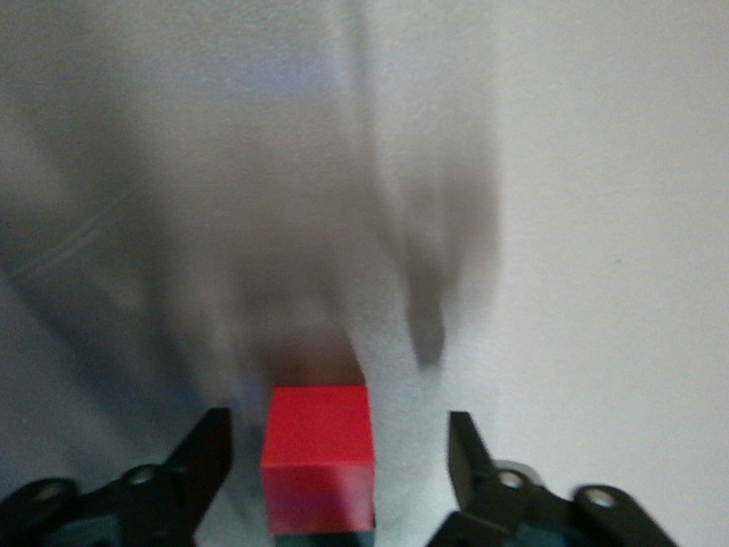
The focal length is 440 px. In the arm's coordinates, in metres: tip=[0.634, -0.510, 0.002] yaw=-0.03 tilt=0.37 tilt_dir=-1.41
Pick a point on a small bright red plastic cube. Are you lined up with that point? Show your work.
Small bright red plastic cube: at (317, 466)
Going straight down, the gripper lands at: (340, 445)
Gap right in the image ≈ -0.007 m
Gap up in the image ≈ 0.023 m (measured parallel to the ground, though from here the point appears below the landing spot)
Image right, in the arm's axes = (cos(yaw), sin(yaw)) = (cos(-0.03), sin(-0.03)) = (1.000, -0.030)
Image up, in the arm's axes = (-sin(yaw), cos(yaw)) = (0.030, 1.000)
Move = gap right × image right + gap up × image up = -0.007 × (1.000, -0.030) + 0.023 × (0.030, 1.000) = (-0.006, 0.023) m
Goal = tip + move = (0.634, -0.510) + (-0.006, 0.023) = (0.628, -0.487) m
Length of the move = √((-0.006)² + 0.023²) = 0.024 m
Lined up (within 0.02 m)? 0.024 ≥ 0.02, so no
